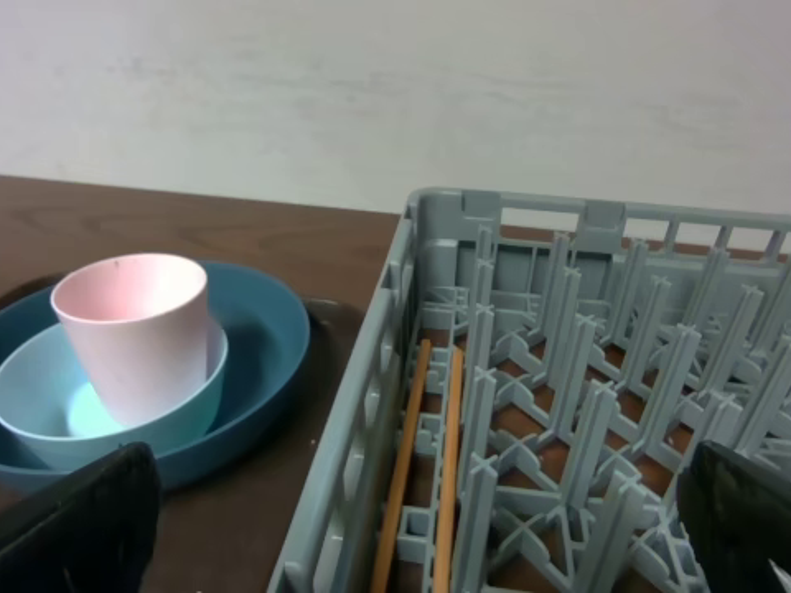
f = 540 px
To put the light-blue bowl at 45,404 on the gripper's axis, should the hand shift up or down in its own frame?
down
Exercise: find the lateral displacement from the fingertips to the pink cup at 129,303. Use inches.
6.6 inches to the left
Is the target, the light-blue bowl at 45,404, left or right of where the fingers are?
left
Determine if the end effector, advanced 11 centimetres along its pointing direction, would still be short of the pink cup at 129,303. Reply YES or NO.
YES
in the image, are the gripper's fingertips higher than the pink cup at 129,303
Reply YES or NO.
NO
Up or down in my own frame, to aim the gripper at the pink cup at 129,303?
down
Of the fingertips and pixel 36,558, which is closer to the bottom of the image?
pixel 36,558
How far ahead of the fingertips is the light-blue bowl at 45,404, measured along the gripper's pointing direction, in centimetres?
about 17.7 centimetres
